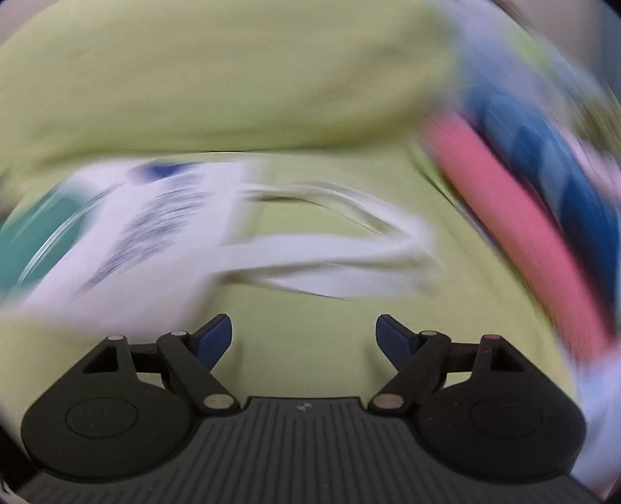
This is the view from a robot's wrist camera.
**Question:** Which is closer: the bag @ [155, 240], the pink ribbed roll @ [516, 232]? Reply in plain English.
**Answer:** Pretty sure it's the bag.

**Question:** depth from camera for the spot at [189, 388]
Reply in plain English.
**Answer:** It's 6.1 cm away.

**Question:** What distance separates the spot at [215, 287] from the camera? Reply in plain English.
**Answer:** About 21.7 cm.

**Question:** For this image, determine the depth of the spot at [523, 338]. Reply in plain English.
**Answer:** Roughly 20.8 cm.

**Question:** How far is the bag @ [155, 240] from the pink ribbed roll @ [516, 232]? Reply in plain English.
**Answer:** 41.9 cm

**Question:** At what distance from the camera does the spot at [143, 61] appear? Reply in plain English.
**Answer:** Roughly 39.6 cm from the viewpoint.

